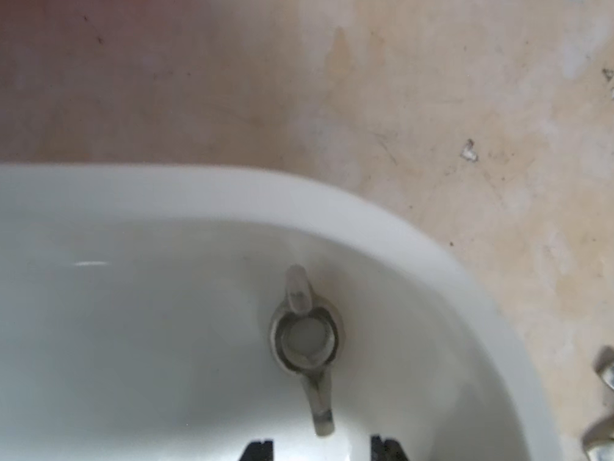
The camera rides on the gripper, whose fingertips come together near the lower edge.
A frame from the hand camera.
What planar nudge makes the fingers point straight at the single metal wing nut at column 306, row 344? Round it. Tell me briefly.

1 cm left and 1 cm up.

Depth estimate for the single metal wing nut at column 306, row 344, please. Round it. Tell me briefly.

It's 11 cm away.

